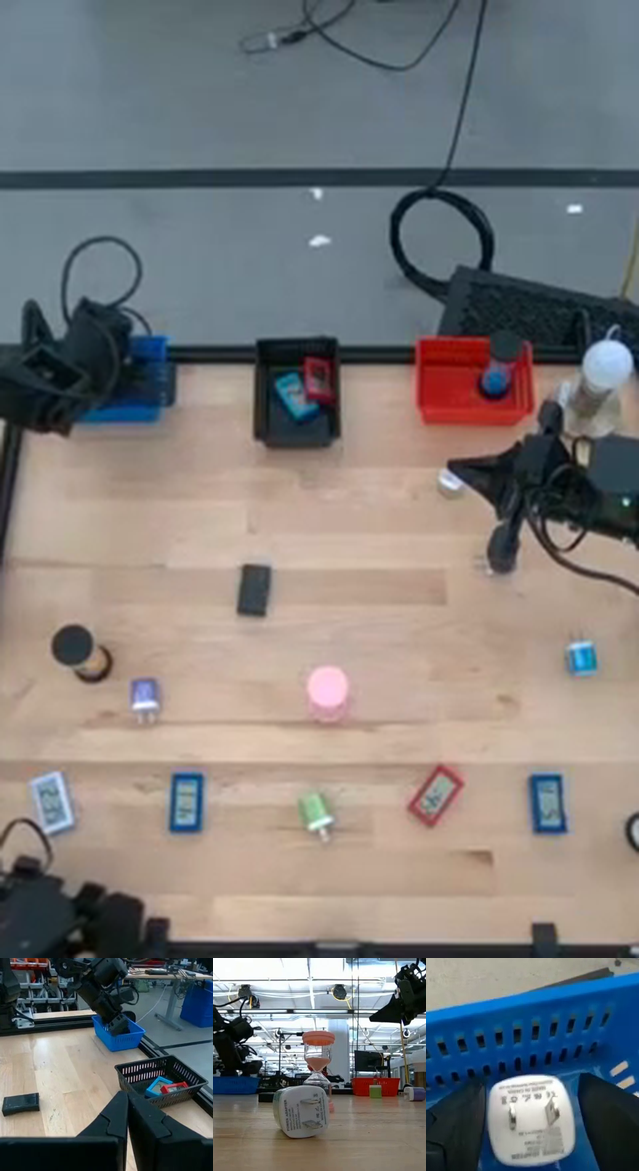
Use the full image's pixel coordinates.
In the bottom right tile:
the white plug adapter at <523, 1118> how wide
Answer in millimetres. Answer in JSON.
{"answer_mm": 30}
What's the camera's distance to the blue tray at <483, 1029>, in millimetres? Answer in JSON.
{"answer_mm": 101}
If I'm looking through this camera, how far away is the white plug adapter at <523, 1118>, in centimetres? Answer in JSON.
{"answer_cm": 10.0}
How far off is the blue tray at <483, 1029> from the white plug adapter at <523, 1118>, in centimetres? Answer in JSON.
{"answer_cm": 3.4}
